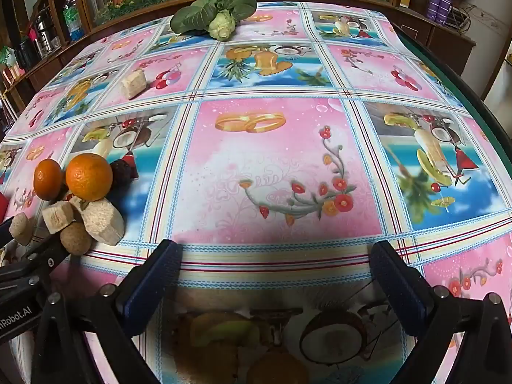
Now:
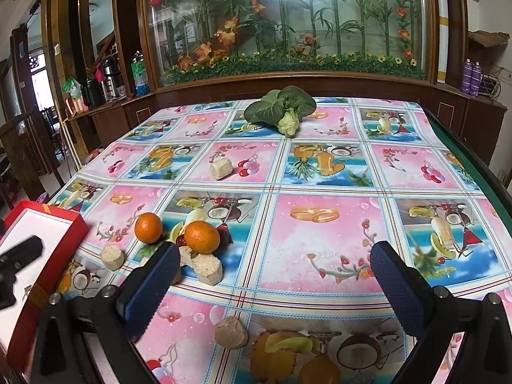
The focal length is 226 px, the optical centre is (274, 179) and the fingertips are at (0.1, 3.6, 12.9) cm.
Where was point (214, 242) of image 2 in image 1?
[105, 180]
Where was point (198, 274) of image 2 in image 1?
[90, 233]
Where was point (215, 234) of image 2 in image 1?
[104, 168]
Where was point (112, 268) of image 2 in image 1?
[24, 243]
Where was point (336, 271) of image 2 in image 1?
[285, 206]
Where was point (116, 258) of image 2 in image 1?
[23, 228]
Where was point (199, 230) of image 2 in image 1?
[78, 166]
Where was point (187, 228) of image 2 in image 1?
[69, 167]
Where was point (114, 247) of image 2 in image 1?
[21, 215]
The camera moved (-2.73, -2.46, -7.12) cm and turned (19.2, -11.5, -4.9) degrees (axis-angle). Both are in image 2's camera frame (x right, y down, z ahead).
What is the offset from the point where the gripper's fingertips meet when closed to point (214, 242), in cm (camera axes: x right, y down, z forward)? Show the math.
Match in image 1: (105, 180)
Lens distortion: too large to triangulate
Depth ≈ 18.7 cm
Right of the camera ≈ -5.2 cm
Down from the camera ≈ 5.5 cm
Offset = (right, down, depth) − fingertips = (-5.2, 5.5, 18.7) − (0.1, 3.6, 12.9) = (-5.3, 1.9, 5.8) cm
Between the fingers? no
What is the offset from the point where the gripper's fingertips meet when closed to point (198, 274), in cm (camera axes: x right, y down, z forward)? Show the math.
Match in image 1: (90, 233)
Lens distortion: too large to triangulate
Depth ≈ 17.5 cm
Right of the camera ≈ -6.6 cm
Down from the camera ≈ 8.2 cm
Offset = (right, down, depth) − fingertips = (-6.6, 8.2, 17.5) − (0.1, 3.6, 12.9) = (-6.7, 4.6, 4.6) cm
Between the fingers? no
